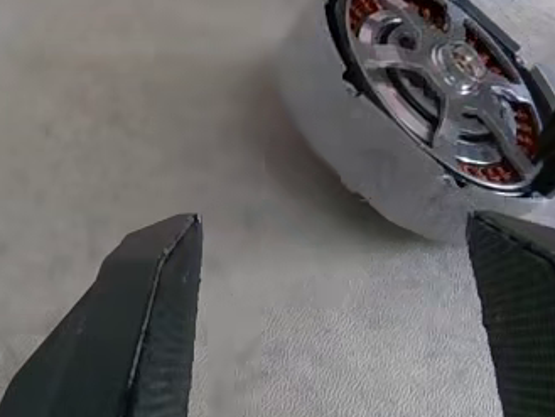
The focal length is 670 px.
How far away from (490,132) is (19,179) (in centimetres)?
13.6

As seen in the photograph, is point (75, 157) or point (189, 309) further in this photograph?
point (75, 157)

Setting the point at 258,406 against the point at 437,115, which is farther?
the point at 437,115

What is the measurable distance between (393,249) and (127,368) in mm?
134

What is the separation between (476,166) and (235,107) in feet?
0.261

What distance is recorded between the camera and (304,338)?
165 millimetres

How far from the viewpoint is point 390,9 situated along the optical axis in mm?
210

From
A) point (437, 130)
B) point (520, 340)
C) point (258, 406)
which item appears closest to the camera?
point (520, 340)

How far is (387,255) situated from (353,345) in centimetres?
3.3

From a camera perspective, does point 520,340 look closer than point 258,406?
Yes

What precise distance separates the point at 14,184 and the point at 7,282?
3.2 centimetres

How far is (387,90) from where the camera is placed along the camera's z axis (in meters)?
0.185

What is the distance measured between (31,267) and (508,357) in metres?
0.115

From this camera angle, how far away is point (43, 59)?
0.695 feet

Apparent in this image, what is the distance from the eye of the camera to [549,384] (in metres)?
0.079

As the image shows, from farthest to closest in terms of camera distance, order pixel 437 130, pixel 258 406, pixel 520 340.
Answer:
pixel 437 130 → pixel 258 406 → pixel 520 340

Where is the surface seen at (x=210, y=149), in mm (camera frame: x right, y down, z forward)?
(-21, -18, 201)

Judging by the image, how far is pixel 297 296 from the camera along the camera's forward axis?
0.566 feet

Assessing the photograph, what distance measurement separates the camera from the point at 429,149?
0.176m

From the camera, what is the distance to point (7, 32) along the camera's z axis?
218 mm

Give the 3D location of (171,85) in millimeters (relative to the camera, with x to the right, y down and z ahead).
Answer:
(-35, -41, 217)

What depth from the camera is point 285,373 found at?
15.7 cm

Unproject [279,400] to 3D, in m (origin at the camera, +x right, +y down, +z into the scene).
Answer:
(0.000, 0.044, 0.153)
